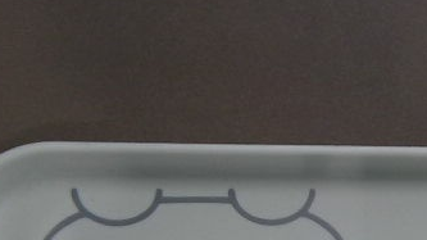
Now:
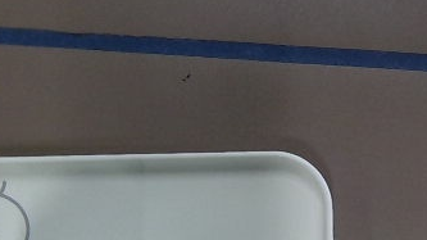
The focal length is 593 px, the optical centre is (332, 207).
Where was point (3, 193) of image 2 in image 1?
[308, 210]
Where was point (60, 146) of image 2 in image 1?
[411, 132]
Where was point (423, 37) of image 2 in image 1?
out of view
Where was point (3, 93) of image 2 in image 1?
[314, 32]
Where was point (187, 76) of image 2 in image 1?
out of view
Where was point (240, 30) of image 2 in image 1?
out of view
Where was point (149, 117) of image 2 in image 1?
out of view
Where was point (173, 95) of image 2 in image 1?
out of view
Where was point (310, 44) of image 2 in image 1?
out of view
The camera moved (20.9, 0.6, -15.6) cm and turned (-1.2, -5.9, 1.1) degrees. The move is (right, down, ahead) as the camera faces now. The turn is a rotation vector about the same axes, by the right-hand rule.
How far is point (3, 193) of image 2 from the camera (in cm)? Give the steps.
Match in image 1: (308, 210)
Lens distortion: small
With the camera's turn undone = (308, 210) rotated by (1.2, 5.9, -1.1) degrees = (369, 197)
Disparity in x = 369 - 3 = 366 px
Pixels from centre = 369 - 332 = 37 px
Depth = (focal length * move right - pixels from centre * move ahead) / disparity = (593 * 20.9 - 37 * (-15.6)) / 366 = (12393.7 - (-577.2)) / 366 = 12970.9 / 366 = 35.4 cm
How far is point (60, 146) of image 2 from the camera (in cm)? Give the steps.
Match in image 1: (411, 132)
Lens distortion: small
With the camera's turn undone = (411, 132) rotated by (1.2, 5.9, -1.1) degrees = (473, 116)
Disparity in x = 473 - 60 = 413 px
Pixels from centre = 473 - 332 = 141 px
Depth = (focal length * move right - pixels from centre * move ahead) / disparity = (593 * 20.9 - 141 * (-15.6)) / 413 = (12393.7 - (-2199.6)) / 413 = 14593.3 / 413 = 35.3 cm
